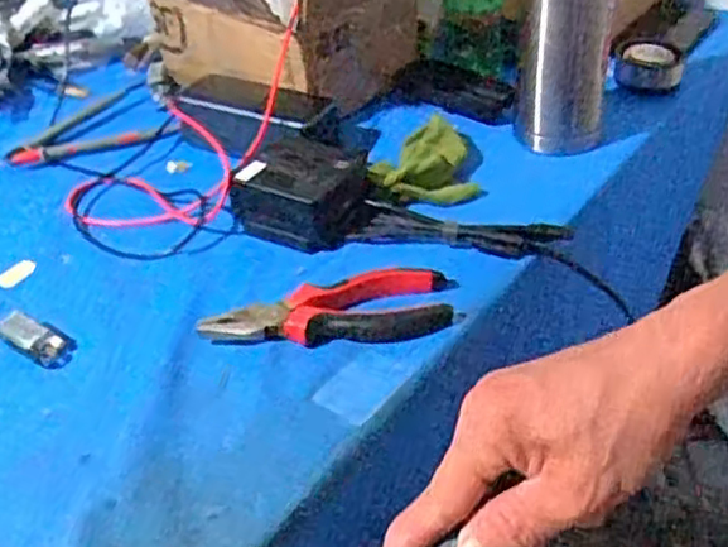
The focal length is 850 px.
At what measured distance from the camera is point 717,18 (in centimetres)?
89.1

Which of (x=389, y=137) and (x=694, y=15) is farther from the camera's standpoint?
(x=694, y=15)

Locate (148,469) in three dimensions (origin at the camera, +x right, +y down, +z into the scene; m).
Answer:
(-0.114, 0.106, 0.491)

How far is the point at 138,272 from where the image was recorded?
2.061 feet

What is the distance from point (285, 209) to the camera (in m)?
0.63

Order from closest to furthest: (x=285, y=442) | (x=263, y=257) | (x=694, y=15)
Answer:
(x=285, y=442) < (x=263, y=257) < (x=694, y=15)

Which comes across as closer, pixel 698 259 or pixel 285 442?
pixel 285 442

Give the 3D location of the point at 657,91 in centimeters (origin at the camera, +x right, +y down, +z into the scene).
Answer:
(28.5, -17.7, 78.7)

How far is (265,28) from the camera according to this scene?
71.9cm

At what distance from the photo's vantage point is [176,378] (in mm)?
546

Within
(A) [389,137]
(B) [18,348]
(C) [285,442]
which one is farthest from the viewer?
(A) [389,137]

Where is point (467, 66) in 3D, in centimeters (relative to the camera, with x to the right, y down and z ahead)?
(10.1, -20.0, 81.1)

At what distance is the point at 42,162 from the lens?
0.74m

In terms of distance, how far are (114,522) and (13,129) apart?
462 millimetres

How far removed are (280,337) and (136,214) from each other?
19.2 cm

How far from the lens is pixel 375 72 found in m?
0.79

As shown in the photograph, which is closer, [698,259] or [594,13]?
[594,13]

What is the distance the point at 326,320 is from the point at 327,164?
14.1 centimetres

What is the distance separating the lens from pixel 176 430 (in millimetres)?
513

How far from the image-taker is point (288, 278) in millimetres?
614

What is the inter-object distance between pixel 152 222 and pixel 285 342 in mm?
180

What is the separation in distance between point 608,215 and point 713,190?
132 millimetres

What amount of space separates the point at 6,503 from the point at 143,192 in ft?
0.93
